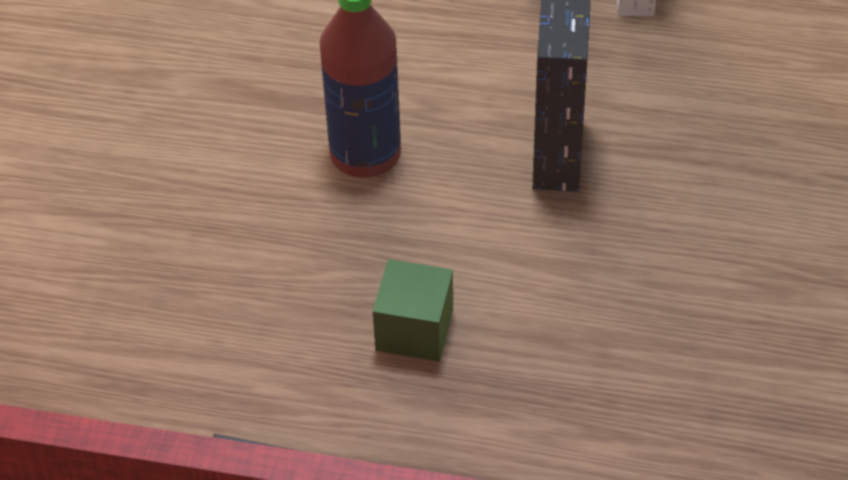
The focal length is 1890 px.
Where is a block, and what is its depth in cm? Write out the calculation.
Pixel: (413, 310)
Edge pixels: (405, 355), (420, 264)
Span in the image = √((420 − 405)² + (355 − 264)²) = 92 px
Actual span ≈ 8.2 cm
Depth = focal length × actual span / span in the image = 1890 × 8.2 / 92 = 168.5 cm
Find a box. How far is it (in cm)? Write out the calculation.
Pixel: (560, 94)
Edge pixels: (536, 93), (584, 96)
Span in the image = √((584 − 536)² + (96 − 93)²) = 48 px
Actual span ≈ 4.3 cm
Depth = focal length × actual span / span in the image = 1890 × 4.3 / 48 = 169.3 cm
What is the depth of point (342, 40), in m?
1.669
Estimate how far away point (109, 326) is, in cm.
168.8
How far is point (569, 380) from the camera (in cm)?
164.1
